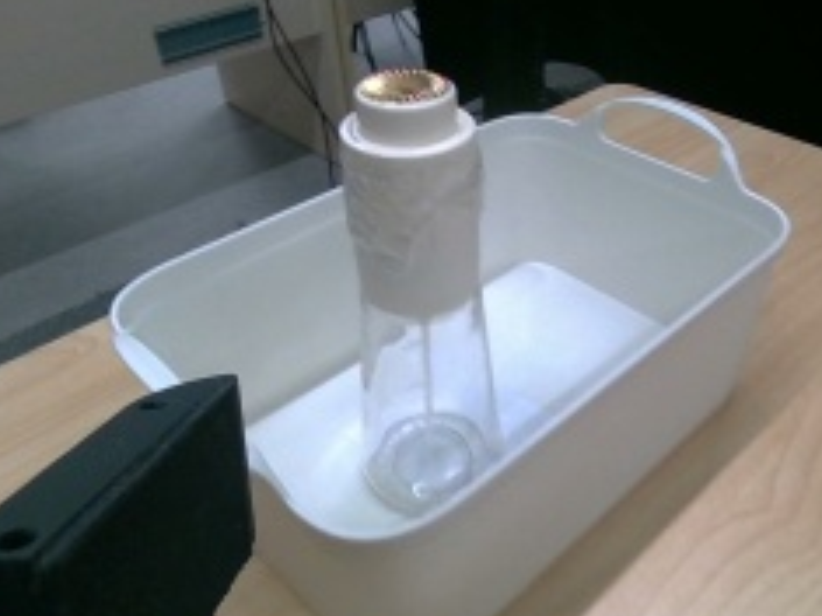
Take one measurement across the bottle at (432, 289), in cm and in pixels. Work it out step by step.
True size ≈ 4.2 cm
Endpoints: (361, 294), (479, 287)
Apparent size = √((479 − 361)² + (294 − 287)²) = 118 px
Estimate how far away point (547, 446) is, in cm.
24.6
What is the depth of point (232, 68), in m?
2.014
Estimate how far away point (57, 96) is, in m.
1.328
